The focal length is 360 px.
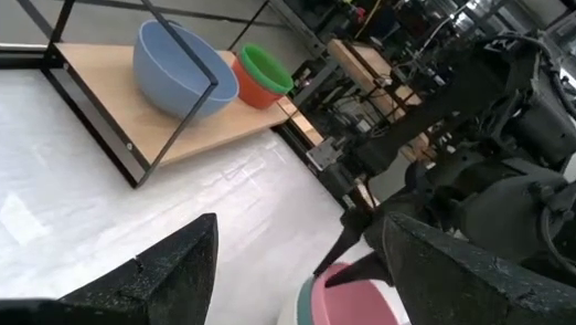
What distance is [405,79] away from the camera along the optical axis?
6.607ft

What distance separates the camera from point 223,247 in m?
0.47

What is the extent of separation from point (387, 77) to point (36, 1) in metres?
2.01

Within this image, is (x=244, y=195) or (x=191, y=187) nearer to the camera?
(x=191, y=187)

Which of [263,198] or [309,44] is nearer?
[263,198]

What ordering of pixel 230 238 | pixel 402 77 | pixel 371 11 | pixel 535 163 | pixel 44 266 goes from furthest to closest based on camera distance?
1. pixel 371 11
2. pixel 402 77
3. pixel 230 238
4. pixel 535 163
5. pixel 44 266

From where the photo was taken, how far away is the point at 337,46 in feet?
6.72

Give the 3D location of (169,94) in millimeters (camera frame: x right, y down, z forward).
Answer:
(-146, -83, 433)

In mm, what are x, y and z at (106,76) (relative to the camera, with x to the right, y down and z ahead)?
(-233, -110, 445)

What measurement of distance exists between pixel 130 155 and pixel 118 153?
0.02m

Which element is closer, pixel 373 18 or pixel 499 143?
pixel 499 143

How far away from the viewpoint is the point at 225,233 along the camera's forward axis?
489 mm

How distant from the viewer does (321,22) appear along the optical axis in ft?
13.91

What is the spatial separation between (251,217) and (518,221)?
0.36m

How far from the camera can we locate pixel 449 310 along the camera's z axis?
2.97 inches

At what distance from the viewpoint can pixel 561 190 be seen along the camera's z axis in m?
0.29

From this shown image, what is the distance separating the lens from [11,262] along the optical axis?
28.8cm

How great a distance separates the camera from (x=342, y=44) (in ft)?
6.97

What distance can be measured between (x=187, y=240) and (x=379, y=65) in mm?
2394

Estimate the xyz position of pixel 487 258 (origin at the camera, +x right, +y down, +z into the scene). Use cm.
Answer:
(4.1, 2.0, 7.6)

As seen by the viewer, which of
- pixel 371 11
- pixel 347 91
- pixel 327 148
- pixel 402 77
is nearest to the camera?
pixel 327 148

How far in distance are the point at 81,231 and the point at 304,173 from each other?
1.583ft

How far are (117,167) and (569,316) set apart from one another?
454 mm
